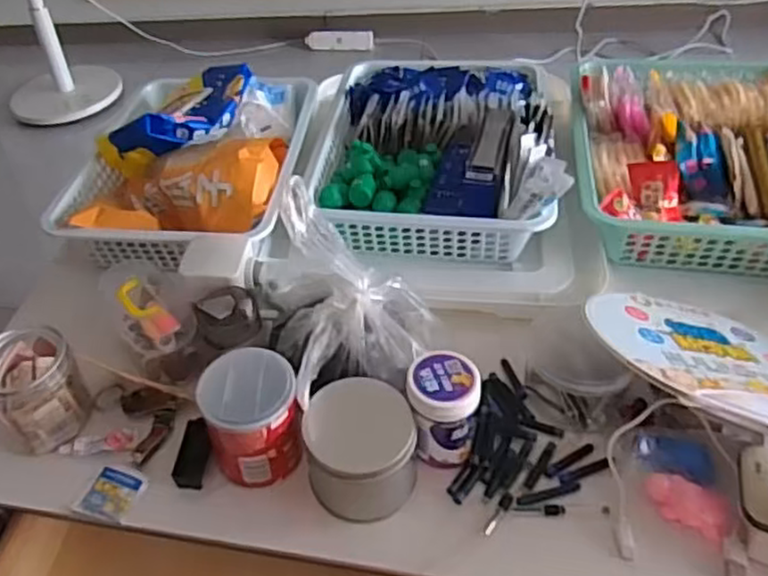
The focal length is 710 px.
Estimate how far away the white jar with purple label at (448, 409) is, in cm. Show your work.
Edges: (445, 350), (439, 468)
Real span ≈ 9.1 cm
Span in pixels = √((445 − 439)² + (468 − 350)²) = 118 px
Distance = focal length × real span ÷ span in pixels = 710 × 9.1 ÷ 118 = 54.8 cm
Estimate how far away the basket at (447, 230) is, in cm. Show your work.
Edges: (317, 93), (523, 253)
Real span ≈ 30.0 cm
Span in pixels = √((523 − 317)² + (253 − 93)²) = 261 px
Distance = focal length × real span ÷ span in pixels = 710 × 30.0 ÷ 261 = 81.6 cm
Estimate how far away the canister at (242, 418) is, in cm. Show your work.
Edges: (249, 347), (249, 488)
Real span ≈ 11.1 cm
Span in pixels = 488 − 347 = 141 px
Distance = focal length × real span ÷ span in pixels = 710 × 11.1 ÷ 141 = 55.9 cm
